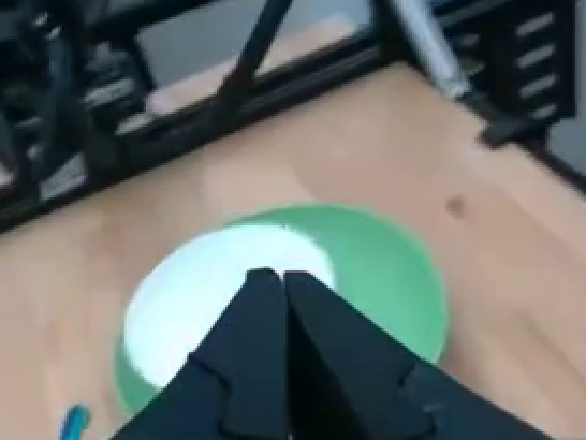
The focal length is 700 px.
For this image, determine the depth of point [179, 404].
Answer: 65 mm
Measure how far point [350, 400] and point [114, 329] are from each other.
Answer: 569 mm
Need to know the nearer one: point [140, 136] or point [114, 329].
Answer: point [114, 329]
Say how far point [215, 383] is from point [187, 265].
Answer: 486 mm
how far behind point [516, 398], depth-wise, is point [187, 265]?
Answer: 78 mm
